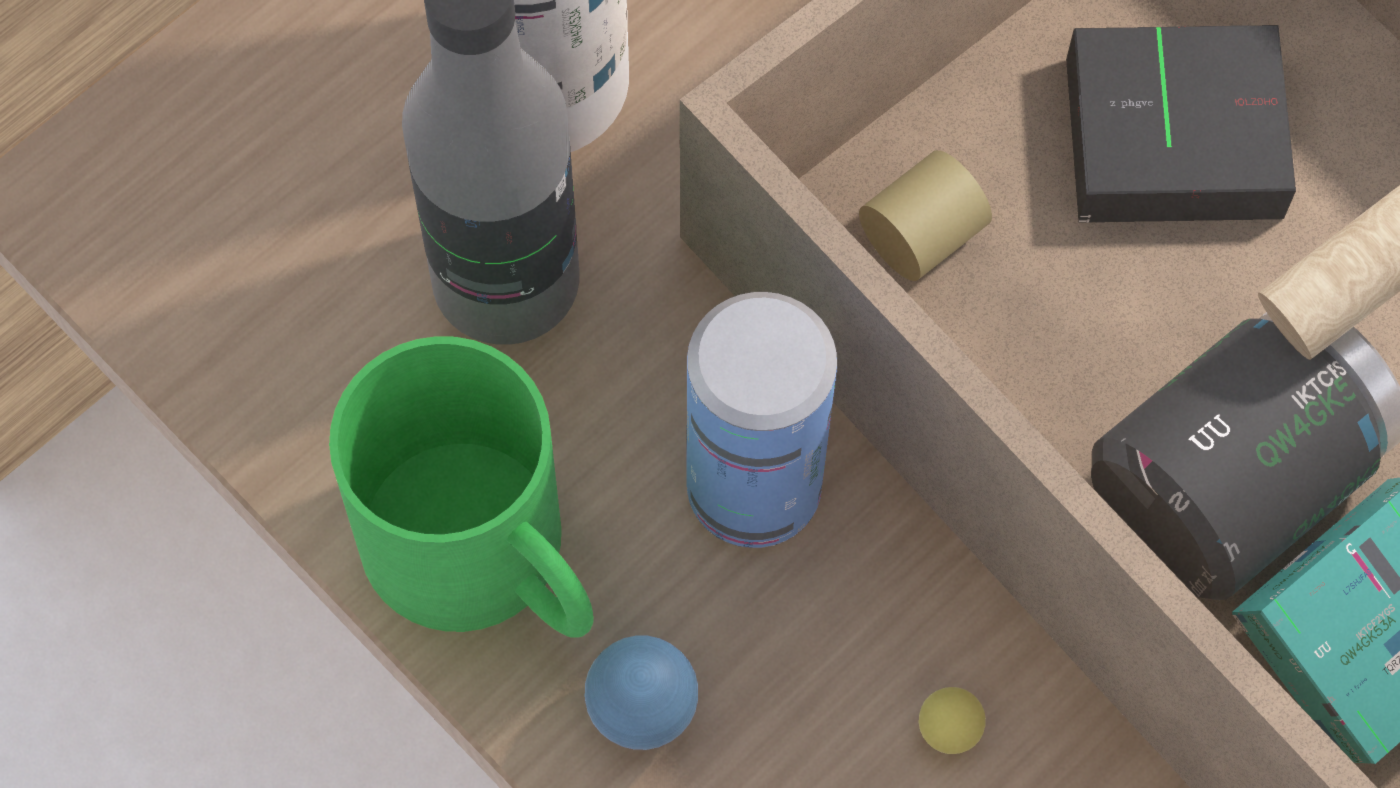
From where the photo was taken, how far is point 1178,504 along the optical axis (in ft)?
3.60

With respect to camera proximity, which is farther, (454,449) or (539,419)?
(454,449)

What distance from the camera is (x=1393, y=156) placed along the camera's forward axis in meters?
1.23

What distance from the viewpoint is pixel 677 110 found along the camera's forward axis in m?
1.24

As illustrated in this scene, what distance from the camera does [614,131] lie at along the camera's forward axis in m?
1.24

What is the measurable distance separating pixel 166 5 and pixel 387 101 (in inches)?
21.38

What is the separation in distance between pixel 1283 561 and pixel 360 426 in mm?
361

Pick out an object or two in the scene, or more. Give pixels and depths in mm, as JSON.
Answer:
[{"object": "bottle", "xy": [492, 176], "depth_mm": 1066}, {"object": "ball", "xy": [641, 692], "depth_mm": 1103}]

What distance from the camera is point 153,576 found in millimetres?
2007

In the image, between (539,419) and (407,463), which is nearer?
(539,419)

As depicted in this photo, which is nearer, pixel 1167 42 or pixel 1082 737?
pixel 1082 737

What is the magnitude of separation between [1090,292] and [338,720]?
2.943ft

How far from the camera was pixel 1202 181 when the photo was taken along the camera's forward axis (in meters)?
1.20

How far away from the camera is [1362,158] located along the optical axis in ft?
4.04

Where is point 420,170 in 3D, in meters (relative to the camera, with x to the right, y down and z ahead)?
(-0.101, -0.081, 1.079)

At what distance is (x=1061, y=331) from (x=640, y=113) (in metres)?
0.20

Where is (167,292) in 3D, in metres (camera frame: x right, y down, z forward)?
(-0.215, -0.041, 1.208)

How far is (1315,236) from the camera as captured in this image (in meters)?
1.22
